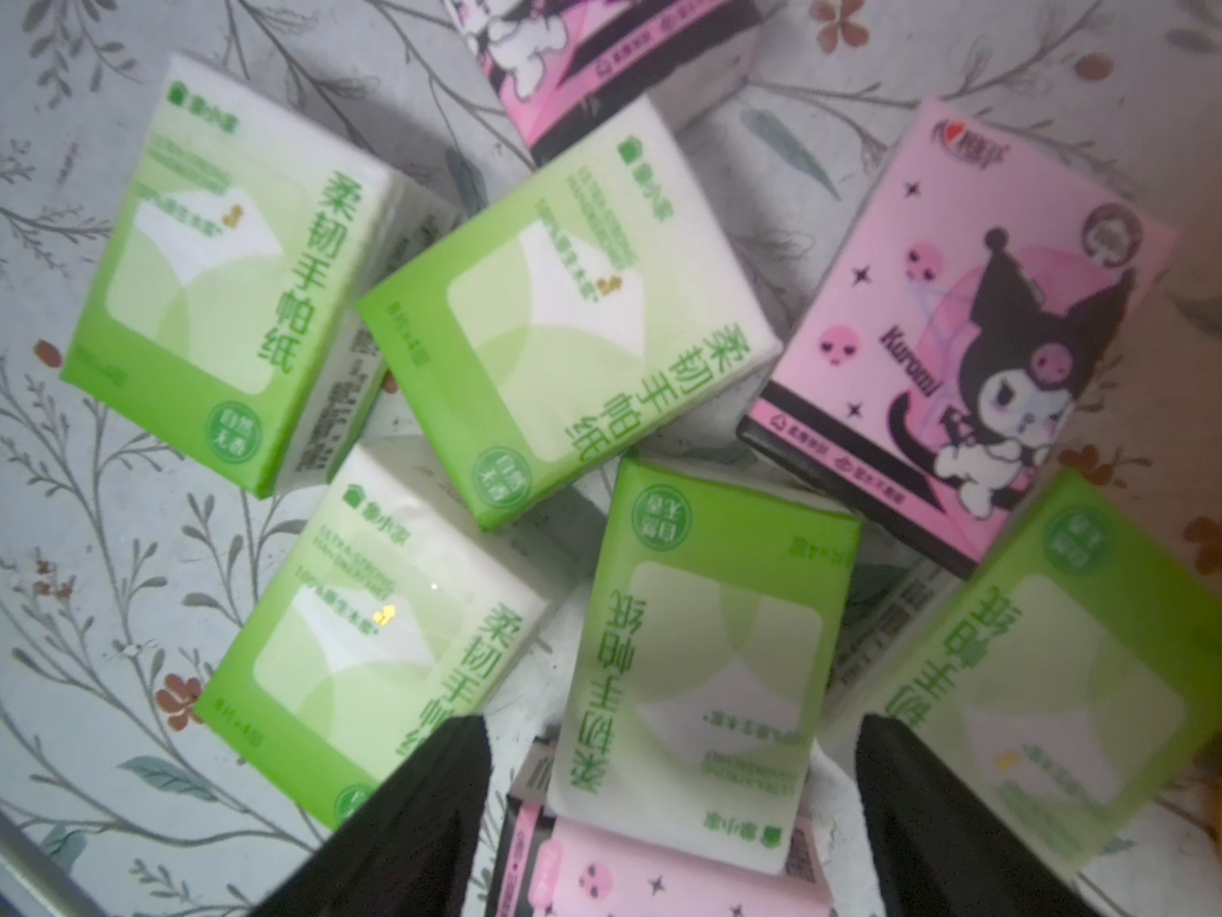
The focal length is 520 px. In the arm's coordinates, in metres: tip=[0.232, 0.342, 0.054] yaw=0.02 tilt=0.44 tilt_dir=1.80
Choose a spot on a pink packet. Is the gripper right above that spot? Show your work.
Pink packet: at (641, 893)
Where the gripper would land: (679, 718)
Error right in the image: about -0.009 m
Error up in the image: about -0.037 m
Image right, in the arm's axes = (cos(yaw), sin(yaw)) = (cos(0.02), sin(0.02)) = (1.000, 0.020)
Image up, in the arm's axes = (-sin(yaw), cos(yaw)) = (-0.020, 1.000)
Move = error right * image right + error up * image up = -0.009 * (1.000, 0.020) + (-0.037) * (-0.020, 1.000) = (-0.008, -0.037) m
Goal = tip + move = (0.232, 0.342) + (-0.008, -0.037) = (0.224, 0.305) m
Distance to move = sqrt((-0.008)^2 + (-0.037)^2) = 0.038 m
Lined up (within 0.02 m)? 0.038 >= 0.02, so no
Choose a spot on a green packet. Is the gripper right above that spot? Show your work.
Green packet: at (706, 642)
Where the gripper would land: (679, 718)
Error right in the image: about 0.005 m
Error up in the image: about 0.015 m
Image right, in the arm's axes = (cos(yaw), sin(yaw)) = (cos(0.02), sin(0.02)) = (1.000, 0.020)
Image up, in the arm's axes = (-sin(yaw), cos(yaw)) = (-0.020, 1.000)
Move = error right * image right + error up * image up = 0.005 * (1.000, 0.020) + 0.015 * (-0.020, 1.000) = (0.005, 0.015) m
Goal = tip + move = (0.232, 0.342) + (0.005, 0.015) = (0.237, 0.357) m
Distance to move = sqrt(0.005^2 + 0.015^2) = 0.016 m
Lined up (within 0.02 m)? 0.016 < 0.02, so yes
